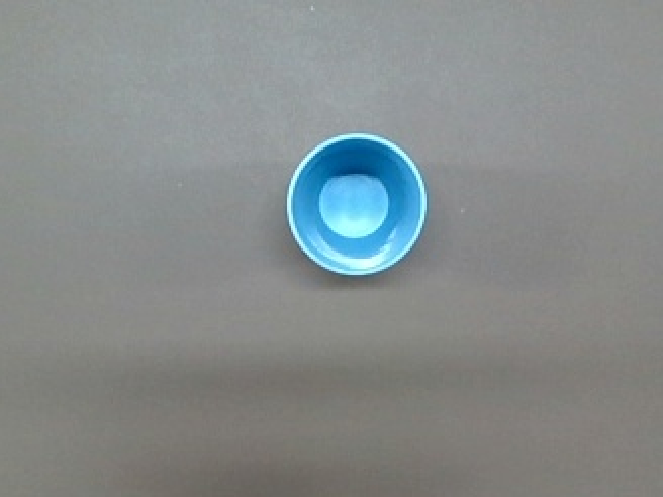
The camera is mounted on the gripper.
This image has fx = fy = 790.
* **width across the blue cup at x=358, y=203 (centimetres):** 8.9
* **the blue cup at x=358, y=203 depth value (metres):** 0.535
